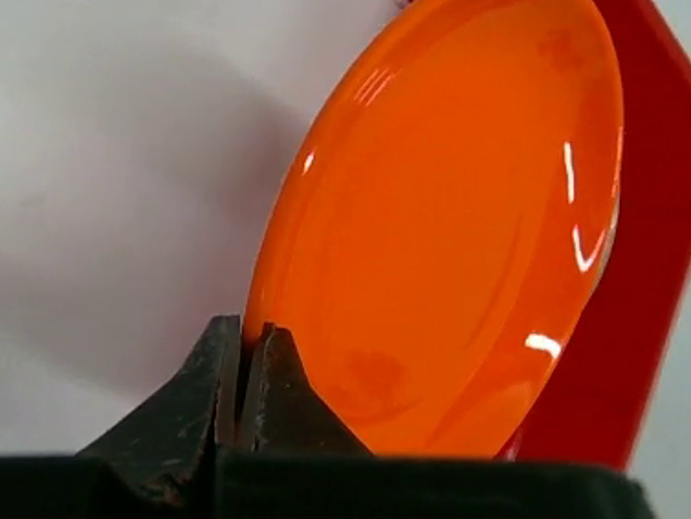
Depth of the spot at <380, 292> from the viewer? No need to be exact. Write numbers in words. Seven inches.
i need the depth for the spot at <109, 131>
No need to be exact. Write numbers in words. Twelve inches.
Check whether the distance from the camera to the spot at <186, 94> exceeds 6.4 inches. Yes.
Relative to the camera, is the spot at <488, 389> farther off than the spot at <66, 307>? No.
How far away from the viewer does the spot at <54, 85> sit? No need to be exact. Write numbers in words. Eleven inches.
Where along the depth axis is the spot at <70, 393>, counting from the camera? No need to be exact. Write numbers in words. Twelve inches.
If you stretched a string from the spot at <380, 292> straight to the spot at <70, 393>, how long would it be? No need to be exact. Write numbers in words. Seven inches.
